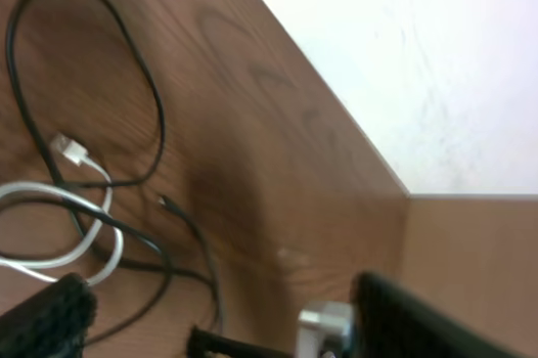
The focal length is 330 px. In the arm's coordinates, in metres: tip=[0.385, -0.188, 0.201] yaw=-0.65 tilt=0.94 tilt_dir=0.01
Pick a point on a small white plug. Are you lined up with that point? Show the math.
Small white plug: at (72, 149)
Where the gripper would land if lowered straight down: (8, 231)
Gap right in the picture ≈ 0.041 m
Gap up in the picture ≈ 0.063 m
Picture right, in the arm's axes = (cos(yaw), sin(yaw)) = (cos(-0.65), sin(-0.65)) = (0.796, -0.605)
Picture up, in the arm's axes = (-sin(yaw), cos(yaw)) = (0.605, 0.796)
Move = gap right * picture right + gap up * picture up = 0.041 * (0.796, -0.605) + 0.063 * (0.605, 0.796) = (0.071, 0.025) m
Goal = tip + move = (0.385, -0.188) + (0.071, 0.025) = (0.456, -0.163) m
Length of the move = sqrt(0.071^2 + 0.025^2) = 0.075 m
Lined up (within 0.02 m)? 0.075 >= 0.02, so no
